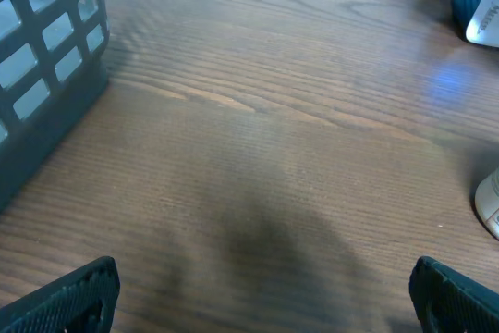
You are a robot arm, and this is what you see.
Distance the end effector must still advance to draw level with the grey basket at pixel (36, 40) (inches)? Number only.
3.9
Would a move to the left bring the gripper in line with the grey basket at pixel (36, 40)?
Yes.
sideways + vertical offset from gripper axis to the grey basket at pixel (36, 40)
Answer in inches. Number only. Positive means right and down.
[-4.7, -2.5]
